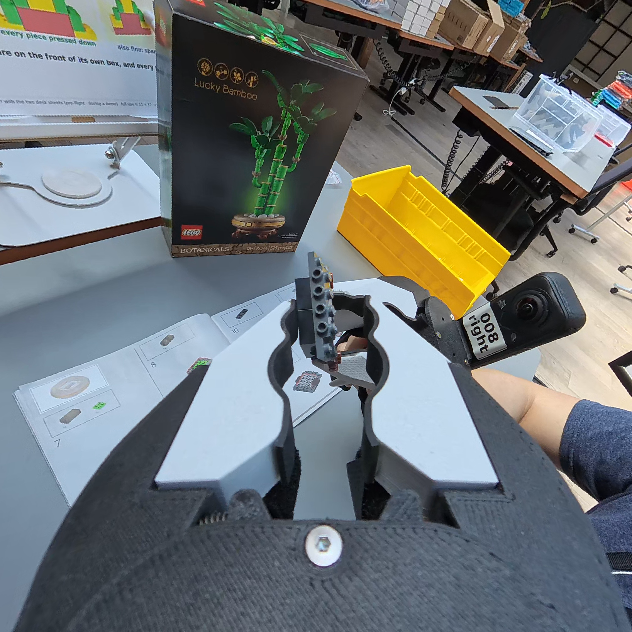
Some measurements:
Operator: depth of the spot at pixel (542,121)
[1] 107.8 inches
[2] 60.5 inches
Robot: [2] 60.5 inches
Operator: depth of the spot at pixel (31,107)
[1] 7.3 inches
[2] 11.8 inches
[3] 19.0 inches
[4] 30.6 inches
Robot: [2] 11.8 inches
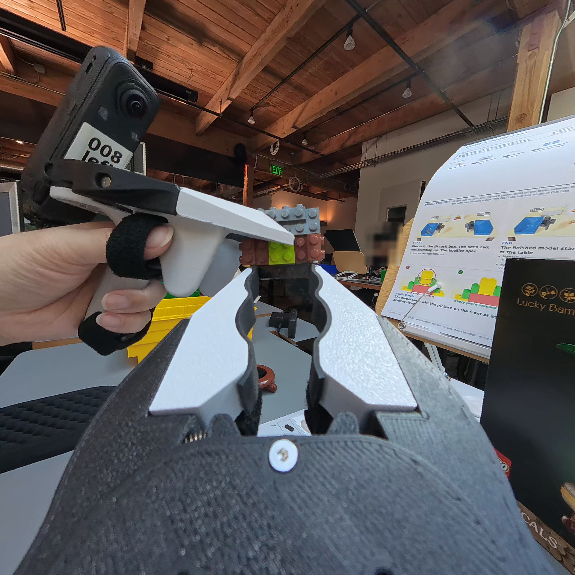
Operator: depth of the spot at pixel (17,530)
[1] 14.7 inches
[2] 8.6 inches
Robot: [2] 8.6 inches
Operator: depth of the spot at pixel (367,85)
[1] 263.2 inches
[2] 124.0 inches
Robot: [2] 124.0 inches
